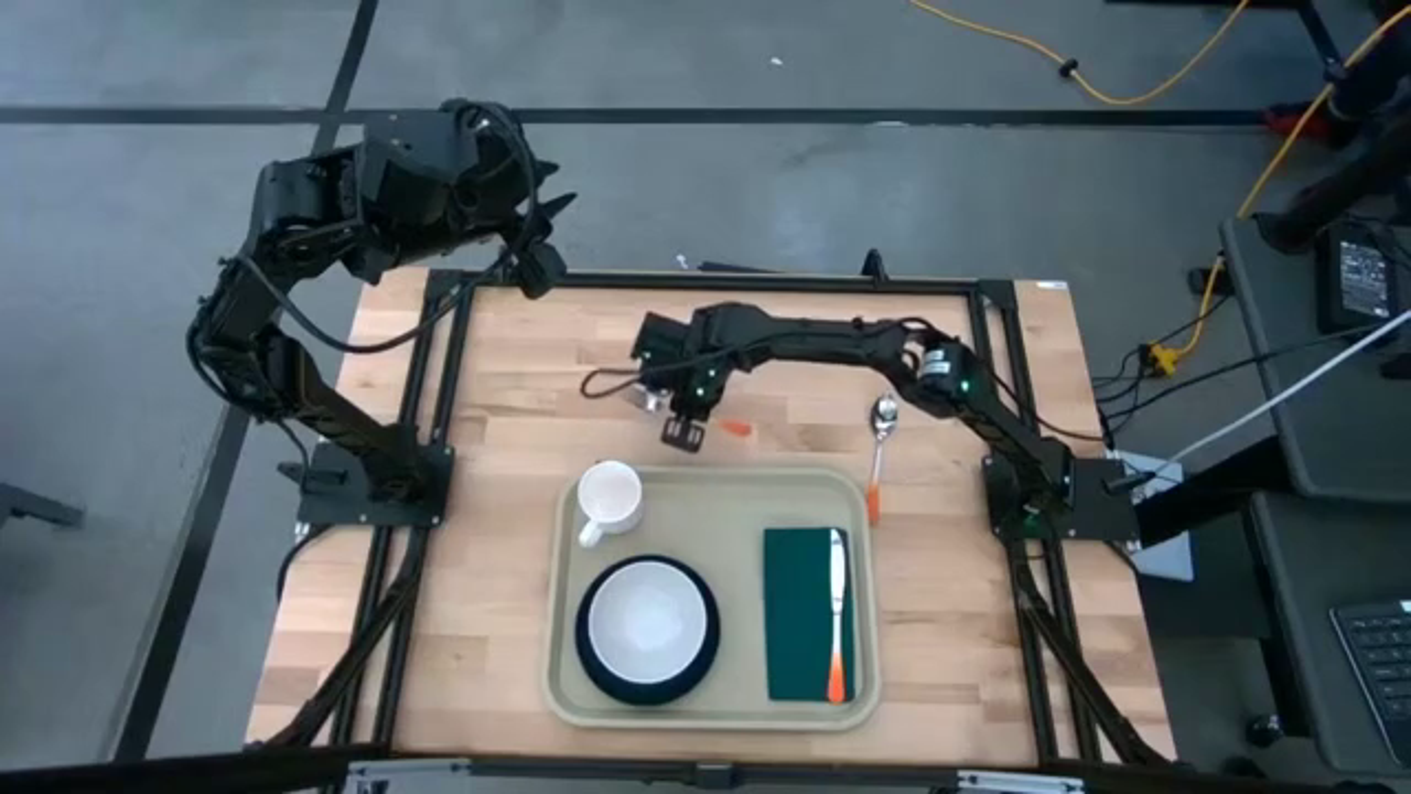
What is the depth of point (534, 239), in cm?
62.3
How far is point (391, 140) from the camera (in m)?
0.477
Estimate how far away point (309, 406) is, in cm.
71.4
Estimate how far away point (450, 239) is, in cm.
57.7
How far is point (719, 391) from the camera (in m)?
0.935
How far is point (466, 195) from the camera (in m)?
0.580
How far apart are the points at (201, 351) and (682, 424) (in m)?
0.537
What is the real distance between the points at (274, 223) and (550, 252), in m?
0.207
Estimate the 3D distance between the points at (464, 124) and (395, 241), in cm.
10.6
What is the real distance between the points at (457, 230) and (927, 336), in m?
0.512
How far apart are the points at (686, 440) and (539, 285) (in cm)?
37.7
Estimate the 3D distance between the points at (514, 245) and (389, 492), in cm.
48.3
